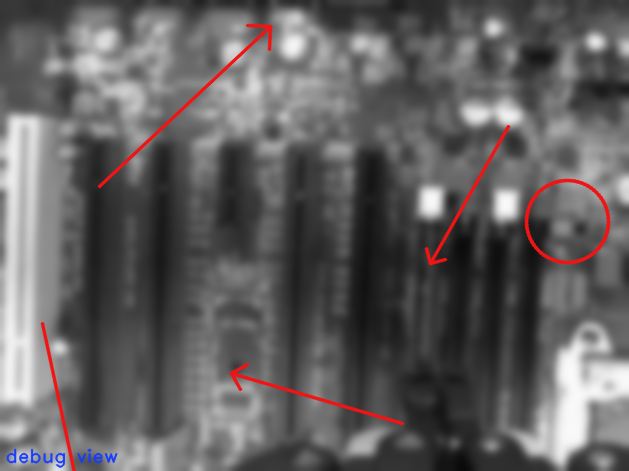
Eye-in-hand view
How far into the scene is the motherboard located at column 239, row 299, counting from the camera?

The camera is separated from the motherboard located at column 239, row 299 by 8.0 in.

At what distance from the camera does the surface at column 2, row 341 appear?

In camera coordinates, the surface at column 2, row 341 has a depth of 8.6 in.

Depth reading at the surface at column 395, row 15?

Along the camera's viewing axis, the surface at column 395, row 15 is 7.5 in out.

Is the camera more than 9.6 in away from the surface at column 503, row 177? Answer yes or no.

No.

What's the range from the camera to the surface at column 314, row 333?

The estimated depth of the surface at column 314, row 333 from the camera is 7.9 in.

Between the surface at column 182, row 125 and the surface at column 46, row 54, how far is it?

The vector from the surface at column 46, row 54 to the surface at column 182, row 125 has a length of 1.9 in.

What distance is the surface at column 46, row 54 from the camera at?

Along the camera's viewing axis, the surface at column 46, row 54 is 8.2 in out.

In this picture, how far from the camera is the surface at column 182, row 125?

The surface at column 182, row 125 appears at a camera distance of 8.0 in.

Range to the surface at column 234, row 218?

The camera is separated from the surface at column 234, row 218 by 7.6 in.

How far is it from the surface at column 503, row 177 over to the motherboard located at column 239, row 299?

As the crow flies, the surface at column 503, row 177 to the motherboard located at column 239, row 299 is 3.5 in.

